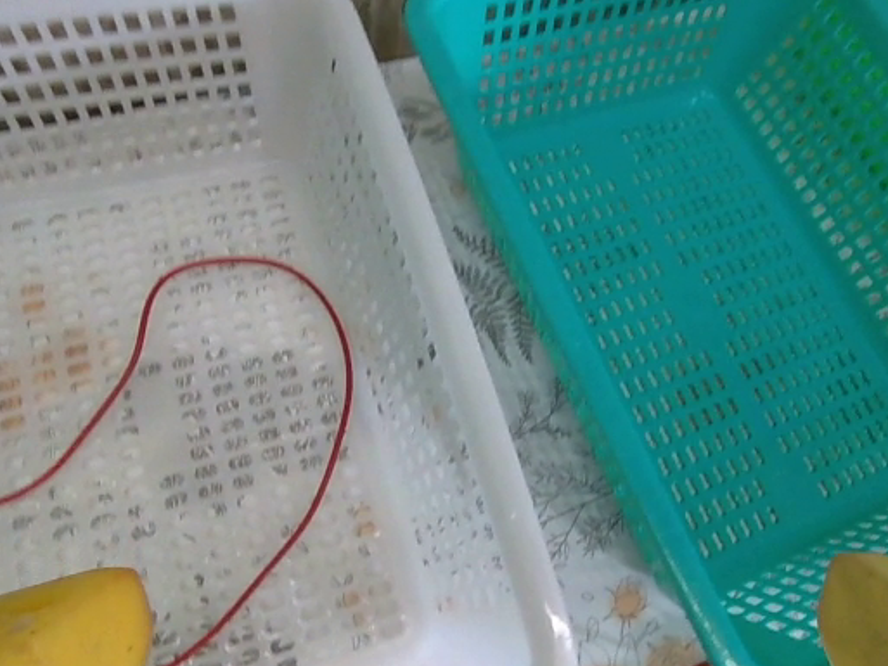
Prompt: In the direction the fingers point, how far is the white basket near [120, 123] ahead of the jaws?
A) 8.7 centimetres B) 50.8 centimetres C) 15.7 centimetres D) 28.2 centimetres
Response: D) 28.2 centimetres

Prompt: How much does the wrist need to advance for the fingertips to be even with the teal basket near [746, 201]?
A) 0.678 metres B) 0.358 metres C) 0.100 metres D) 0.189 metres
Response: B) 0.358 metres

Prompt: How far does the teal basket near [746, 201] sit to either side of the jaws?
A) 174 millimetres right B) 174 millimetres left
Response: A) 174 millimetres right

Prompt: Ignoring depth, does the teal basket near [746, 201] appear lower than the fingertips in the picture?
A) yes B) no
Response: B) no

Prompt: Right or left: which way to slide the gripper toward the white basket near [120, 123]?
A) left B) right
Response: A) left

